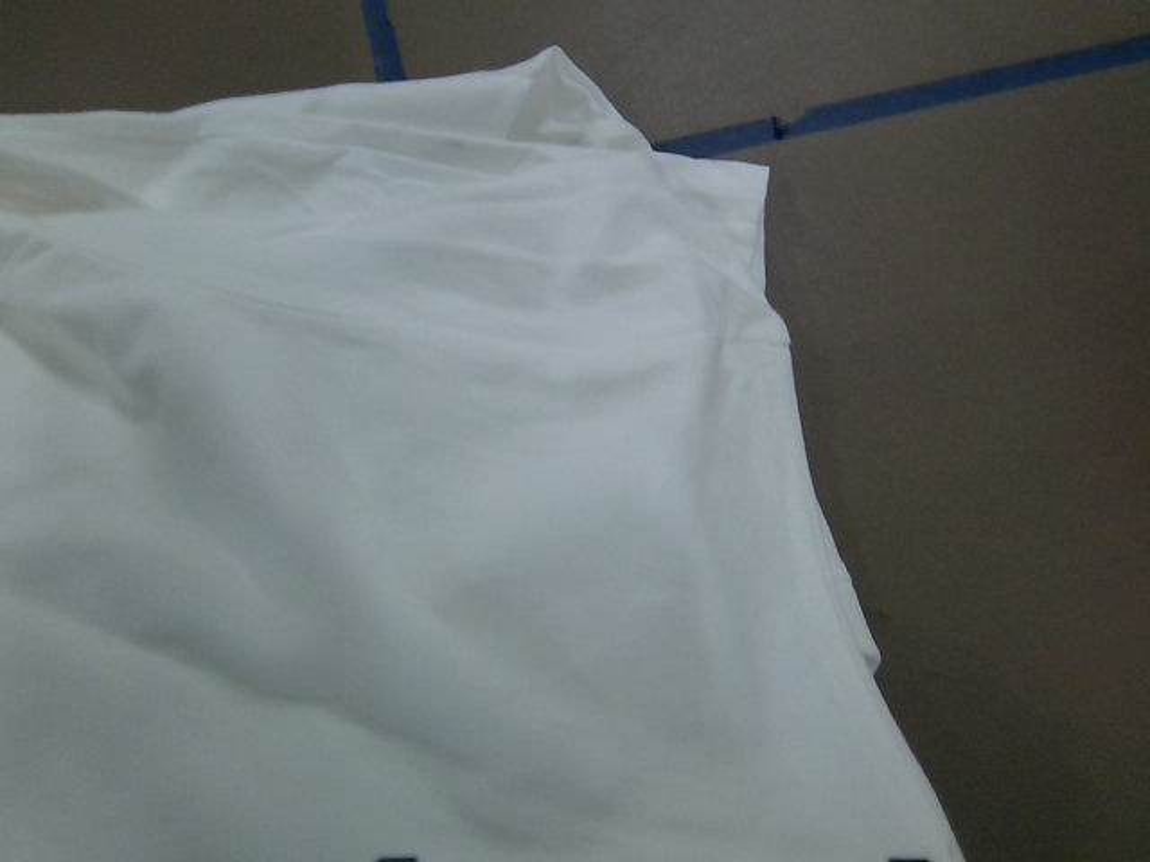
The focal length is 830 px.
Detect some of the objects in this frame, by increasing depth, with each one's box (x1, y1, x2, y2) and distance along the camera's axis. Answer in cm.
white cloth: [0, 48, 960, 862], 23.0 cm
blue tape: [654, 36, 1150, 158], 28.4 cm
blue tape: [361, 0, 406, 81], 30.1 cm

